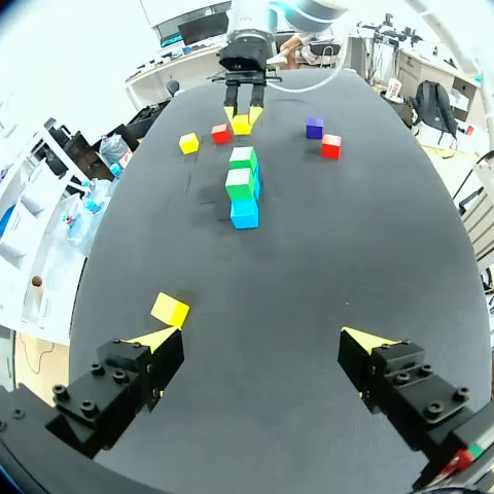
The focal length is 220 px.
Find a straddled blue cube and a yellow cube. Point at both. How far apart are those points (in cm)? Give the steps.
Straddled blue cube: pixel (244, 211), depth ≈ 26.8 cm
Yellow cube: pixel (171, 311), depth ≈ 22.4 cm
Difference in the image plane ≈ 14.3 cm
Depth difference = 26.8 - 22.4 = 4.4 cm
Distance = sqrt(difference in the image plane^2 + depth difference^2) = sqrt(14.3^2 + 4.4^2) = 15.0 cm
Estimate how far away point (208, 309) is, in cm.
25.0
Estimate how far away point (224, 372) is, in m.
0.213
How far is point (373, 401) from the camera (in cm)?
6.2
